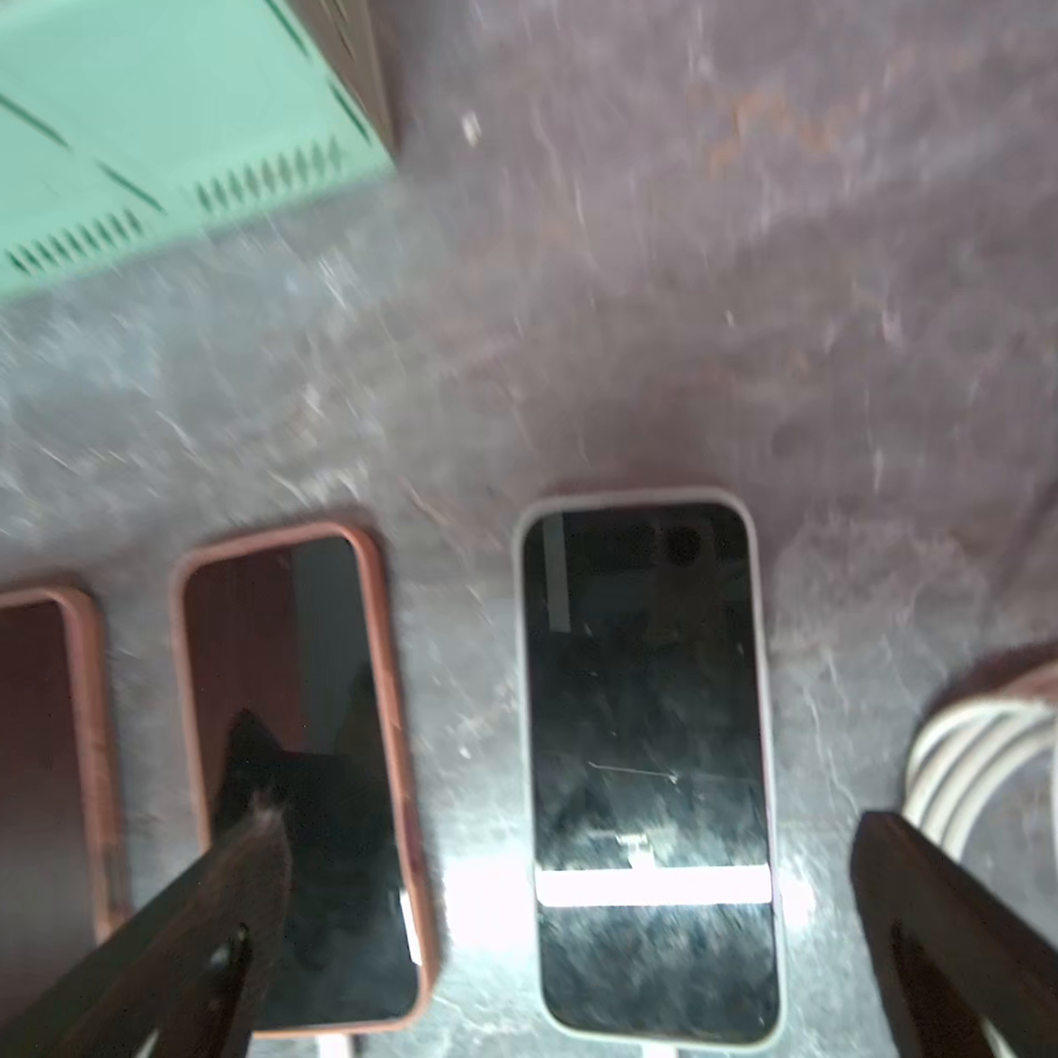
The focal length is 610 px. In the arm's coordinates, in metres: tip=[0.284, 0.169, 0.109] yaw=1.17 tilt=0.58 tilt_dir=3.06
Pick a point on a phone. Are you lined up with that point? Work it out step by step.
Phone: at (639, 625)
Where the gripper would land: (624, 711)
Gap right in the image ~ 0.005 m
Gap up in the image ~ 0.025 m
Image right, in the arm's axes = (cos(yaw), sin(yaw)) = (cos(1.17), sin(1.17)) = (0.390, 0.921)
Image up, in the arm's axes = (-sin(yaw), cos(yaw)) = (-0.921, 0.390)
Move = gap right * image right + gap up * image up = 0.005 * (0.390, 0.921) + 0.025 * (-0.921, 0.390) = (-0.021, 0.014) m
Goal = tip + move = (0.284, 0.169) + (-0.021, 0.014) = (0.263, 0.183) m
Distance to move = sqrt((-0.021)**2 + 0.014**2) = 0.025 m
Lined up (within 0.02 m)? 0.025 >= 0.02, so no
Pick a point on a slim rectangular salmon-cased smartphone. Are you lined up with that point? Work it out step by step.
Slim rectangular salmon-cased smartphone: at (16, 786)
Where the gripper would land: (624, 711)
Gap right in the image ~ -0.224 m
Gap up in the image ~ -0.035 m
Image right, in the arm's axes = (cos(yaw), sin(yaw)) = (cos(1.17), sin(1.17)) = (0.390, 0.921)
Image up, in the arm's axes = (-sin(yaw), cos(yaw)) = (-0.921, 0.390)
Move = gap right * image right + gap up * image up = -0.224 * (0.390, 0.921) + (-0.035) * (-0.921, 0.390) = (-0.055, -0.220) m
Goal = tip + move = (0.284, 0.169) + (-0.055, -0.220) = (0.229, -0.051) m
Distance to move = sqrt((-0.055)**2 + (-0.220)**2) = 0.227 m
Lined up (within 0.02 m)? 0.227 >= 0.02, so no
